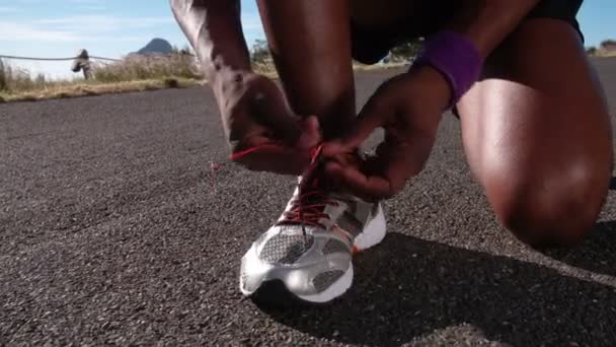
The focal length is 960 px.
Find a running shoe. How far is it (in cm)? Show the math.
Location: (311, 245)
Endpoints: (250, 296), (362, 200)
Apparent size = sqrt((362 - 250)^2 + (296 - 200)^2) = 148 px
Real size ≈ 16.1 cm
Distance = focal length * real size / apparent size = 960 * 16.1 / 148 = 104.4 cm
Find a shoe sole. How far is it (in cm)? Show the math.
Location: (335, 288)
Endpoints: (257, 303), (385, 233)
Apparent size = sqrt((385 - 257)^2 + (303 - 233)^2) = 146 px
Real size ≈ 15.3 cm
Distance = focal length * real size / apparent size = 960 * 15.3 / 146 = 100.6 cm
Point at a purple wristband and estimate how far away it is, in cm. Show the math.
Location: (452, 61)
Endpoints: (432, 36), (471, 85)
Apparent size = sqrt((471 - 432)^2 + (85 - 36)^2) = 63 px
Real size ≈ 6.5 cm
Distance = focal length * real size / apparent size = 960 * 6.5 / 63 = 99.0 cm
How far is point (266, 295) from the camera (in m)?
0.996
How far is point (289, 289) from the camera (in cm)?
99.1
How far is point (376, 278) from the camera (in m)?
1.077
